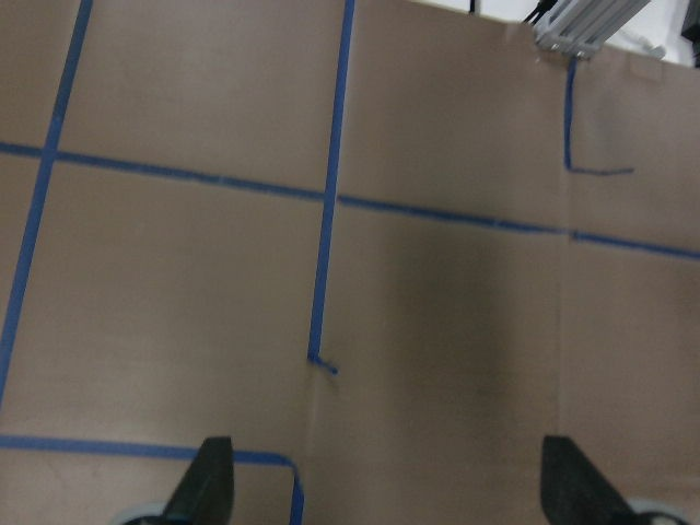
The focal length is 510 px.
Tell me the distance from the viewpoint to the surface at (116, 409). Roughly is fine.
41 cm
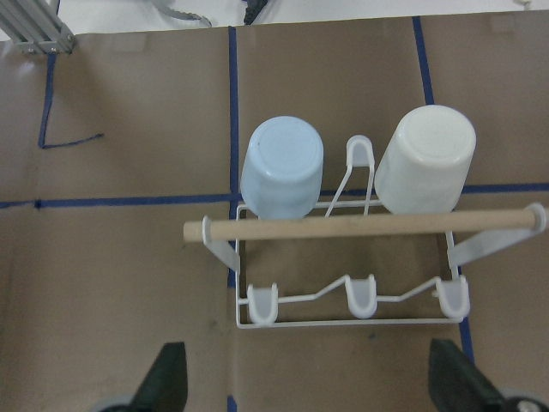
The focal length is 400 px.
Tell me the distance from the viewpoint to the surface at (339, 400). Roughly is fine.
39 cm
